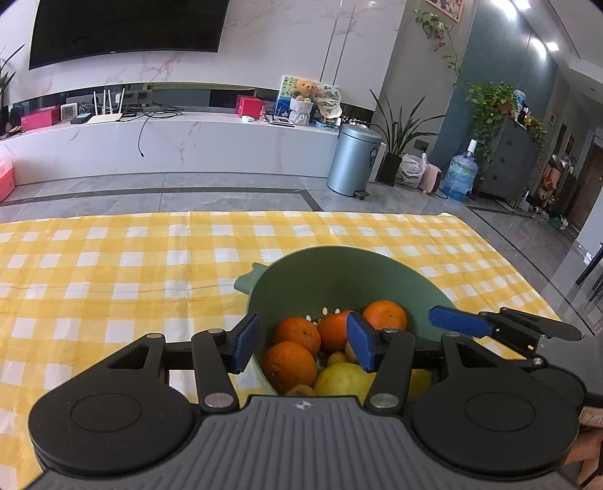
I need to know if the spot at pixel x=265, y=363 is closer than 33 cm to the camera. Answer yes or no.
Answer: Yes
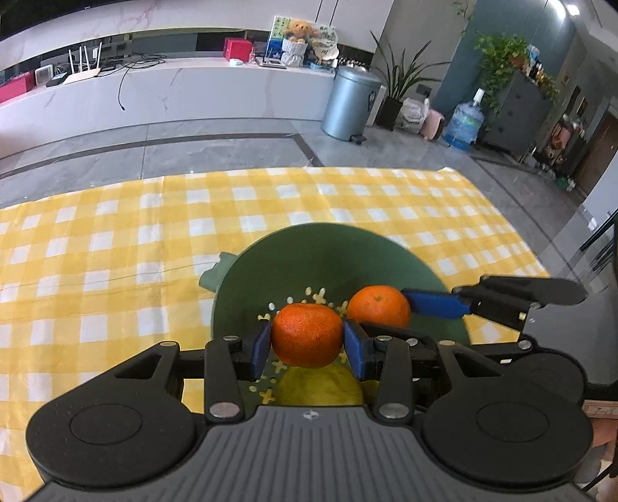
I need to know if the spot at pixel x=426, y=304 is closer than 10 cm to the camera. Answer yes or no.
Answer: No
